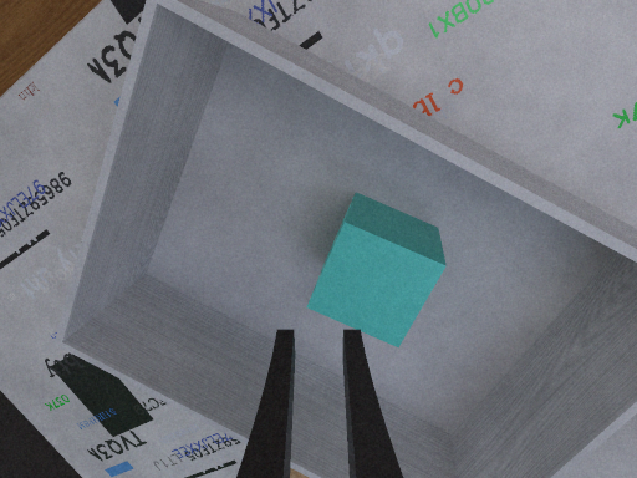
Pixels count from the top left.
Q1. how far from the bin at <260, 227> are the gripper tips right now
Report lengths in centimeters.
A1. 15.7 centimetres

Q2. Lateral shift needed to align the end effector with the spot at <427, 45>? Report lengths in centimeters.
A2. Right 5.8 centimetres

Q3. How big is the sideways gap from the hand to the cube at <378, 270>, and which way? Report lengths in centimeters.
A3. Right 3.1 centimetres

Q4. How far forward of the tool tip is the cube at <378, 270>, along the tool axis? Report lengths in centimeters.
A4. 7.9 centimetres

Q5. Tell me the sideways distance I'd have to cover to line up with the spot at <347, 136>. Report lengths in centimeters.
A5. Right 1.7 centimetres

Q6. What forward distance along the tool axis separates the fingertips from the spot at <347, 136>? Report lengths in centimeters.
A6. 14.7 centimetres

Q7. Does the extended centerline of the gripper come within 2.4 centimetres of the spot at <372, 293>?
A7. No

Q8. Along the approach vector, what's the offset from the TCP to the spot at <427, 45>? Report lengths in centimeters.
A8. 15.2 centimetres

